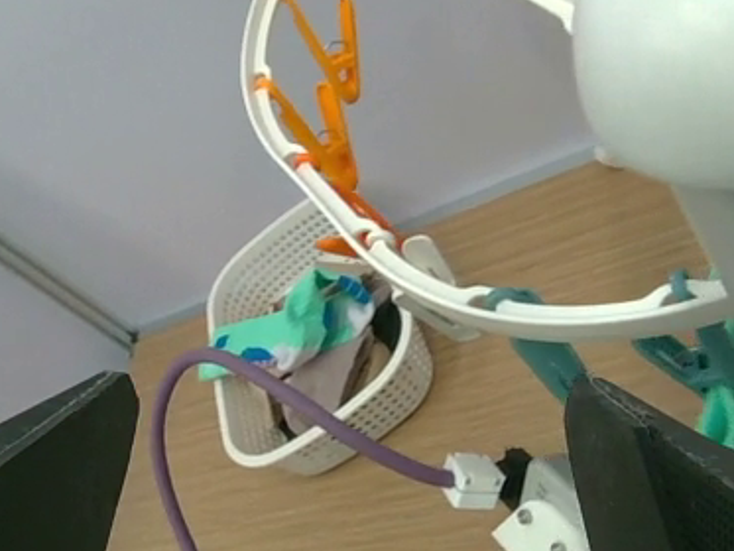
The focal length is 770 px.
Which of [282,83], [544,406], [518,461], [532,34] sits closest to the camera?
[518,461]

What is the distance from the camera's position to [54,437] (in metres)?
0.111

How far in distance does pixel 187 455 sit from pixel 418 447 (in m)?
0.347

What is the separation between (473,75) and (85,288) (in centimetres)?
70.4

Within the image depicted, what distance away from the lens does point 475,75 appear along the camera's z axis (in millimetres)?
816

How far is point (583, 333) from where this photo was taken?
9.54 inches

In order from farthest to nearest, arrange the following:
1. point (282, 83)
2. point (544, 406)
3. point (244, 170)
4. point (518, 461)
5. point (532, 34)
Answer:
point (244, 170), point (282, 83), point (532, 34), point (544, 406), point (518, 461)

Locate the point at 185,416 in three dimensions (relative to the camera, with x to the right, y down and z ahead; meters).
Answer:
(-0.238, 0.185, 1.006)

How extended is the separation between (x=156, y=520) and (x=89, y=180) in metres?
0.444

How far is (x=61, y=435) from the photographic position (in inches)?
4.49

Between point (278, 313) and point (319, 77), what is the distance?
264 millimetres

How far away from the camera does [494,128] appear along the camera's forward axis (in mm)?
863

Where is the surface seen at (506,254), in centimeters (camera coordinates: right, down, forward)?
(14.9, -2.2, 82.8)

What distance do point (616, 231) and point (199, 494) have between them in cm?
55.1

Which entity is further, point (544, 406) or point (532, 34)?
point (532, 34)

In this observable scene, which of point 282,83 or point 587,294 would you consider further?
point 282,83

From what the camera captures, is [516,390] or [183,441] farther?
[183,441]

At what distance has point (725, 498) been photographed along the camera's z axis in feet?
0.288

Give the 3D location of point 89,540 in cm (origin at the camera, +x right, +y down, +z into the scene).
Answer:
(-4.6, 4.4, 12.6)

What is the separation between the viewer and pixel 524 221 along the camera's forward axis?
843 millimetres

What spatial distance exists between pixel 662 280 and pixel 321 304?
325mm

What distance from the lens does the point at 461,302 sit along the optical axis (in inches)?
10.54

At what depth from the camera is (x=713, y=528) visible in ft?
0.294
